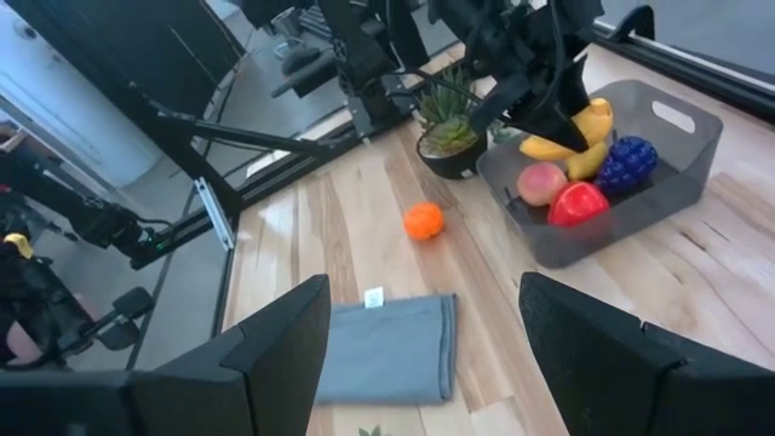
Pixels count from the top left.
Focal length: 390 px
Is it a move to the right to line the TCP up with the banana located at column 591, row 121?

Yes

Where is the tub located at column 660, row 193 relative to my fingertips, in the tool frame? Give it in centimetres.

24.0 right / 4.8 down / 25.2 forward

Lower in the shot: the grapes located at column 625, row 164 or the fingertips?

The fingertips

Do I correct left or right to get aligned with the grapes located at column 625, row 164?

right

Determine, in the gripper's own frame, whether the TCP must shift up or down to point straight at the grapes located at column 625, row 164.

down

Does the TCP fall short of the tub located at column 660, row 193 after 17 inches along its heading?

No

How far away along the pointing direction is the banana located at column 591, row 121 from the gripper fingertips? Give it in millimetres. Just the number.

279

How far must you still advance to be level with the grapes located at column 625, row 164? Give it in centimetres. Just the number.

30.4

